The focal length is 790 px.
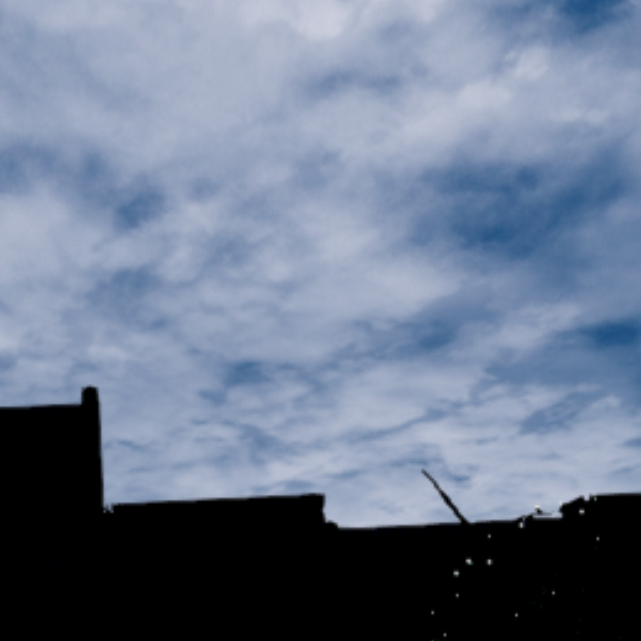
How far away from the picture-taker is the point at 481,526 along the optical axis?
51.9 ft

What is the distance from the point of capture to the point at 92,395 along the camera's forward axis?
14792mm

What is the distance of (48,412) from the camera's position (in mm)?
14819
